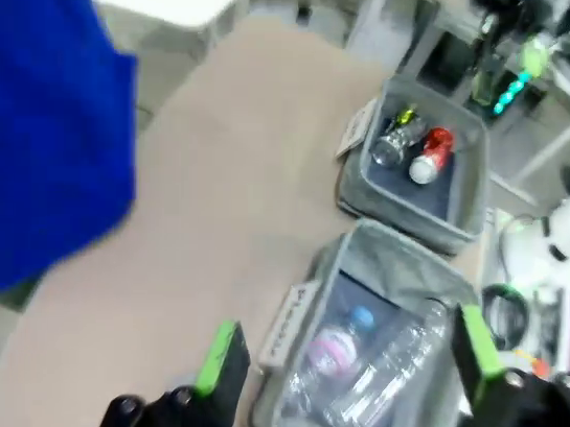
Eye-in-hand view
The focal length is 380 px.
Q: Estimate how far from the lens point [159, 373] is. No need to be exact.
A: Depth: 41 centimetres.
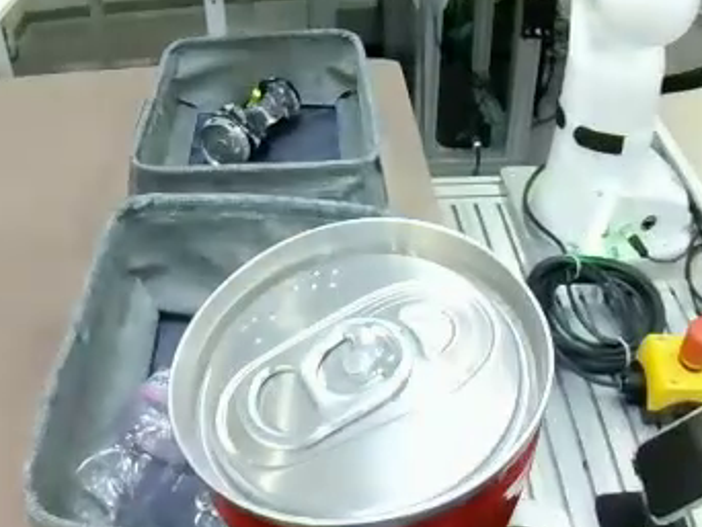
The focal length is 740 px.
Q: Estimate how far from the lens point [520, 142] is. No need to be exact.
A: Depth: 218 centimetres.
